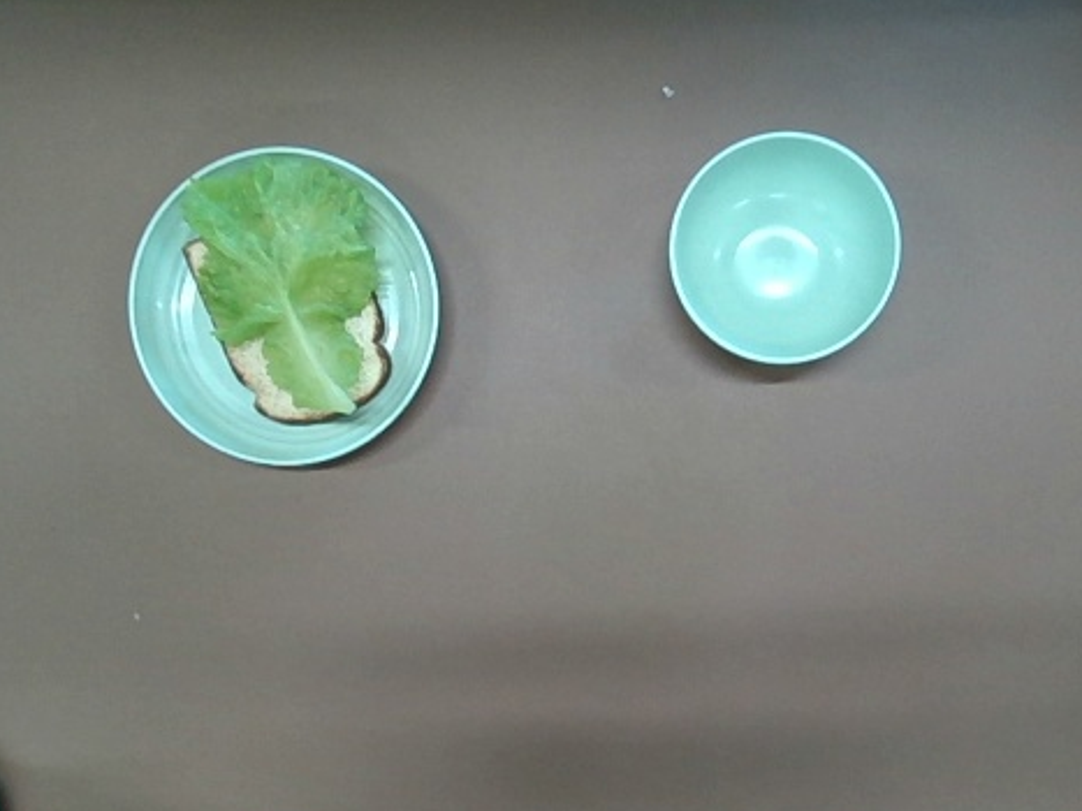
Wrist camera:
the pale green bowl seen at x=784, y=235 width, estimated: 13.7 cm
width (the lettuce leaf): 10.9 cm
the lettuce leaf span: 16.0 cm
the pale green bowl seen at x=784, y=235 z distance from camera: 56.5 cm
